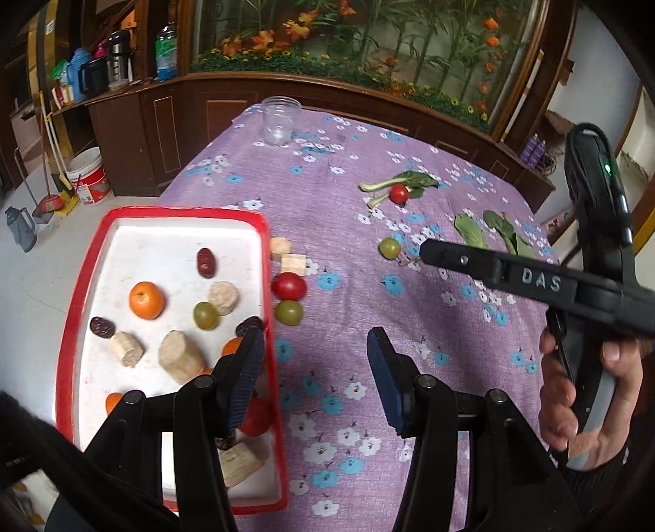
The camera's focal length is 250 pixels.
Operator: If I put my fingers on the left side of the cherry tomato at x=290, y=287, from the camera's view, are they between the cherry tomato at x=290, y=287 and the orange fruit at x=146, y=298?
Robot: yes
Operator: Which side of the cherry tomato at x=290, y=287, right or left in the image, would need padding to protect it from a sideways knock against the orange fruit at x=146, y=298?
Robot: left
